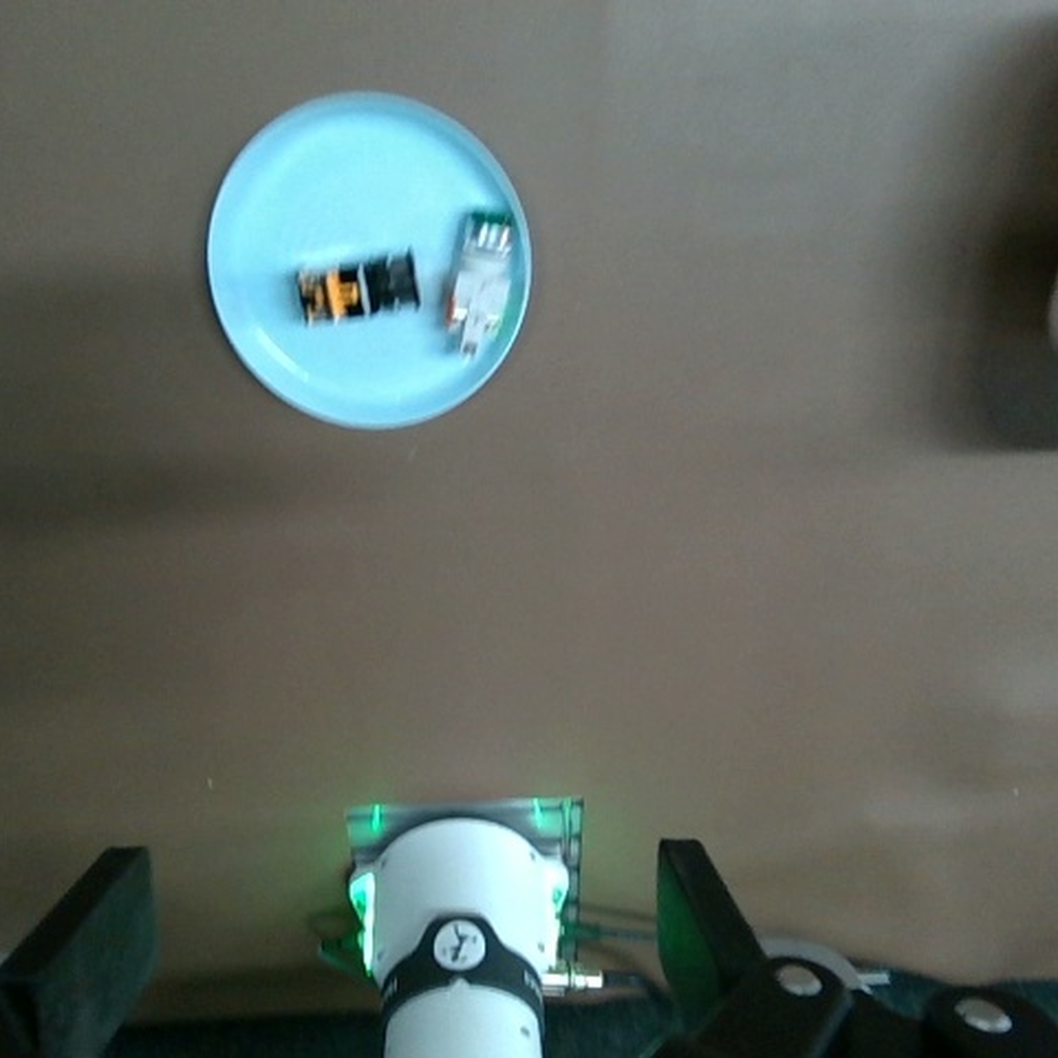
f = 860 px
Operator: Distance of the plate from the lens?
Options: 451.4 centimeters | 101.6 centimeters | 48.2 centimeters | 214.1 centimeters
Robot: 48.2 centimeters
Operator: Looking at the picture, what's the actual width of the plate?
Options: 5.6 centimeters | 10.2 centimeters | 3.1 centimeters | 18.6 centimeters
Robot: 18.6 centimeters
